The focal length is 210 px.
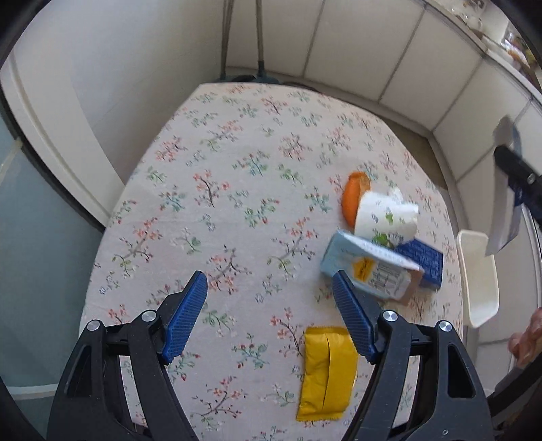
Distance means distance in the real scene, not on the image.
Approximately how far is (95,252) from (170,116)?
1.587 feet

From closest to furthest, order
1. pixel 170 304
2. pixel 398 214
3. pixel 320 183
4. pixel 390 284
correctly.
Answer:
pixel 170 304 < pixel 390 284 < pixel 398 214 < pixel 320 183

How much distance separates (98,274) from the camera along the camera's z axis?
19.6 cm

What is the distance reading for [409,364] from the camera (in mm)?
199

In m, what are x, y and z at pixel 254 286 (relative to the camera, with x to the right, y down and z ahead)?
(-0.019, 0.073, 0.229)

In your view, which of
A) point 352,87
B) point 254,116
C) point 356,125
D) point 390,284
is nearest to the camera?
point 390,284

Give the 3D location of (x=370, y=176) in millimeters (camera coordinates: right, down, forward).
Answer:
(173, -79, 331)

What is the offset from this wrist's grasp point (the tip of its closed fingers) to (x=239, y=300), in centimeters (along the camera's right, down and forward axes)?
(-3.5, 5.3, 8.9)

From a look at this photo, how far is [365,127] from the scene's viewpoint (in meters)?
0.389

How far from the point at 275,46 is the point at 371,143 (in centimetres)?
70.4

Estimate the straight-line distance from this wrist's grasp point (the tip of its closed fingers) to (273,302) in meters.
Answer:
0.110

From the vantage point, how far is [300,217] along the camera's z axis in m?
0.277

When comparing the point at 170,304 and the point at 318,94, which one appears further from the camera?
the point at 318,94

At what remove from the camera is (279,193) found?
0.943ft

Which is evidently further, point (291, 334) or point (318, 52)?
point (318, 52)

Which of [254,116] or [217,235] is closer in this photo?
[217,235]

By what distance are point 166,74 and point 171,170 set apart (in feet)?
1.304

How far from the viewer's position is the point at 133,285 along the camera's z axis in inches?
8.04

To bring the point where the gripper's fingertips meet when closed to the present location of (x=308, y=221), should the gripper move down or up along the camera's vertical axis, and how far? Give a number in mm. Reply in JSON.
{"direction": "up", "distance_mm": 36}

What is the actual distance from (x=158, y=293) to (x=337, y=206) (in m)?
0.265

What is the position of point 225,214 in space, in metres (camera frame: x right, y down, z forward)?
(-0.057, -0.009, 0.261)

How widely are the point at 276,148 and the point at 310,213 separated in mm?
121

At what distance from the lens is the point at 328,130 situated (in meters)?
0.355

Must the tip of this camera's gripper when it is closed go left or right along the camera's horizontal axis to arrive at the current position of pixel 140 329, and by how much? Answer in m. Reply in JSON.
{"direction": "left", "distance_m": 0.049}

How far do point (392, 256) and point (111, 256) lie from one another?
1.116 ft

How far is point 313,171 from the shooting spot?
31.3 centimetres

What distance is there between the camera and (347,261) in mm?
216
